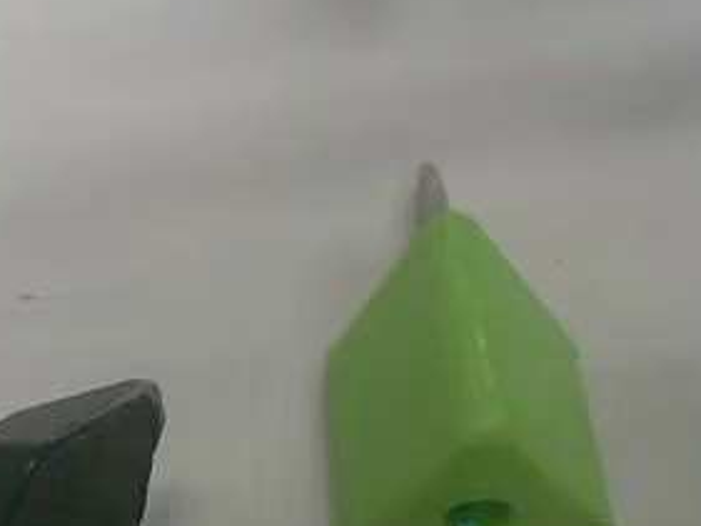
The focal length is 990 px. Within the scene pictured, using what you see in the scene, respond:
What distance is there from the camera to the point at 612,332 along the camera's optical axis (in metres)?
0.130

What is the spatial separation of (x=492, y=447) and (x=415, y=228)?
0.187ft

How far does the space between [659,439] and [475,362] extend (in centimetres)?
3.3

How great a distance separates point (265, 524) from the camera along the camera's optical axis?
0.115 m

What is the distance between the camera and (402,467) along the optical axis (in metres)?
0.102

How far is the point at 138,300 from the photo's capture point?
0.141 m

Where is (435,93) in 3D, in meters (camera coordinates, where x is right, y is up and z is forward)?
(0.015, 0.029, 0.169)

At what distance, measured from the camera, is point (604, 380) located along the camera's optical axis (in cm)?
12.5

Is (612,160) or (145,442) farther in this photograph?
(612,160)

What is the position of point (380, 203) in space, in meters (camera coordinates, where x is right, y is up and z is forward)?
(0.005, 0.009, 0.151)

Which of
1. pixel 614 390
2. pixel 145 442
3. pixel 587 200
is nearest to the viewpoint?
pixel 145 442

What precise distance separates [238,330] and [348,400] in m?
0.024

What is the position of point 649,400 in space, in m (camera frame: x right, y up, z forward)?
(0.038, -0.017, 0.122)

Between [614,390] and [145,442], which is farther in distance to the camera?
[614,390]

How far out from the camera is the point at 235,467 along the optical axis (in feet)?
0.397

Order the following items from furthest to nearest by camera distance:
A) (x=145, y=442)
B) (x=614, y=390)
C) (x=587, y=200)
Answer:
(x=587, y=200), (x=614, y=390), (x=145, y=442)

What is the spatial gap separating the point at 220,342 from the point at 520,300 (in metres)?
0.043

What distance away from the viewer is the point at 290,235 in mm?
148

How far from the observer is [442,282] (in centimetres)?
11.0

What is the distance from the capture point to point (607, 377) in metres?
0.125

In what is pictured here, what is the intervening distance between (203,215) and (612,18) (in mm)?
86

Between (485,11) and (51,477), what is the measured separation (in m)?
0.137

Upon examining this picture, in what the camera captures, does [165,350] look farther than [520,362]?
Yes
